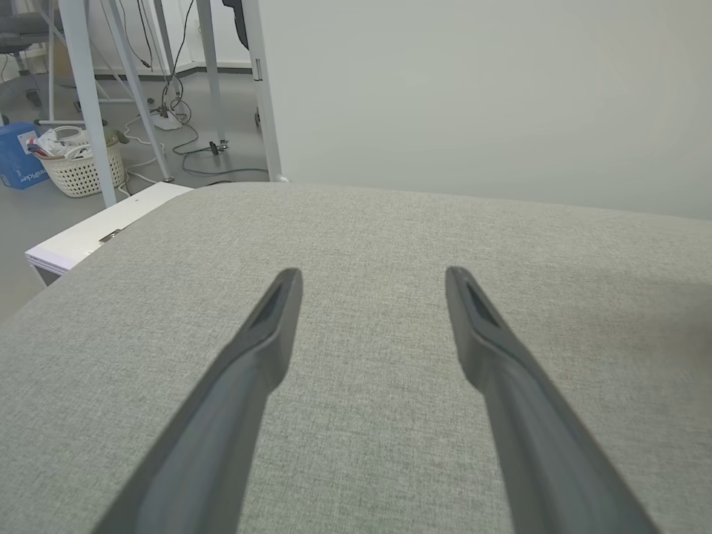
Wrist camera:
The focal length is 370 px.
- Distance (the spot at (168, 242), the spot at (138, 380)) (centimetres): 16
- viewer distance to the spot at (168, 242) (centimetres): 34
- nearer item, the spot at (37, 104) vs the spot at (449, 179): spot at (449, 179)
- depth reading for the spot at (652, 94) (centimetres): 48
